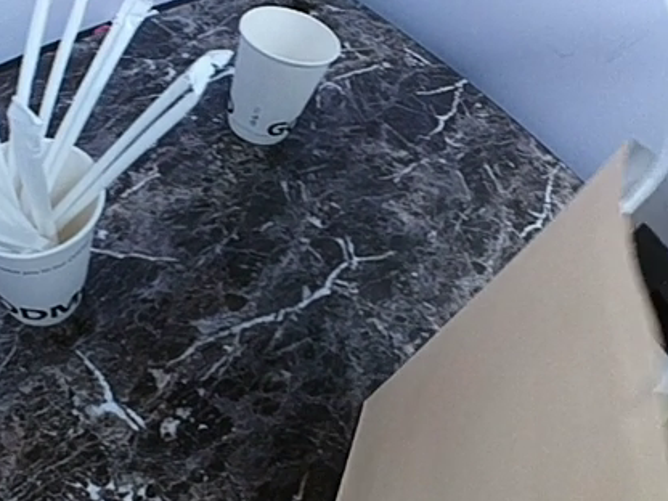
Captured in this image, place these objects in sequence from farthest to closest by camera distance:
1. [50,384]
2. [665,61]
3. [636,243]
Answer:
[665,61], [50,384], [636,243]

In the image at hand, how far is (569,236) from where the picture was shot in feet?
0.734

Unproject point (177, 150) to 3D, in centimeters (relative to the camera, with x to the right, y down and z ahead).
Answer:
(-14.0, -9.1, 47.7)

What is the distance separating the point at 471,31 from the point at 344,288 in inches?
20.36

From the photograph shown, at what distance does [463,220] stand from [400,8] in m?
0.433

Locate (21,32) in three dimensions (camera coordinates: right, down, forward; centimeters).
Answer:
(-32.1, -23.3, 48.1)

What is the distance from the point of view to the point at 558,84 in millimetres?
733

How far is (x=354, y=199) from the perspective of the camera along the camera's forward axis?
0.519 m

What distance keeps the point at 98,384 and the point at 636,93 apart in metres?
0.734

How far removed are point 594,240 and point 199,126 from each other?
15.51 inches

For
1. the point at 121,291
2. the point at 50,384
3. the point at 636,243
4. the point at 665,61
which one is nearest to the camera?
the point at 636,243

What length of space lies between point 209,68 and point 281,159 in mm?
286

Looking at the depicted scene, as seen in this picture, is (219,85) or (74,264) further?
(219,85)

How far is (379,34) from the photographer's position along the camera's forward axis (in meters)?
0.727

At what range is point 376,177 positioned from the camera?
0.549 metres

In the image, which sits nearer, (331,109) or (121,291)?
(121,291)

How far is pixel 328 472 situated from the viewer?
361 mm

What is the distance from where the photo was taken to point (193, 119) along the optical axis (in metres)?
0.505

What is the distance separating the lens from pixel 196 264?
0.417m

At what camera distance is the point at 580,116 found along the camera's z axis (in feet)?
2.414

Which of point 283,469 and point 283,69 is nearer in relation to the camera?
point 283,469

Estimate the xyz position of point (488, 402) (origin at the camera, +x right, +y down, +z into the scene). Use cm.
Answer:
(7.0, 6.6, 23.3)

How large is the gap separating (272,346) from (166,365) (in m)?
0.081
